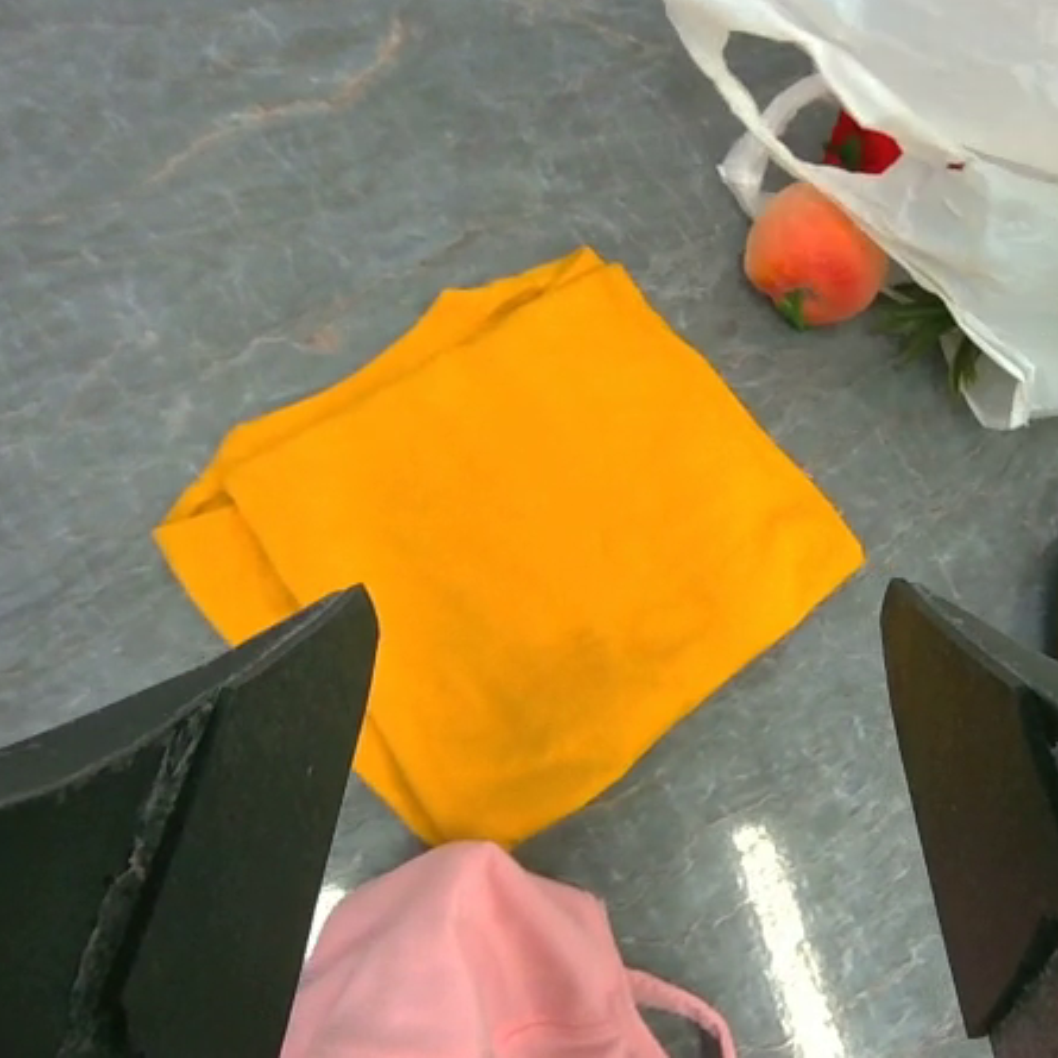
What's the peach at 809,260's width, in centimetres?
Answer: about 7.3 cm
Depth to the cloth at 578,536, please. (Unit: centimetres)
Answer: about 44.2 cm
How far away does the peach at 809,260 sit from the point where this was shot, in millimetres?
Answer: about 471 mm
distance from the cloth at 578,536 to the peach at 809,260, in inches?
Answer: about 7.2 in
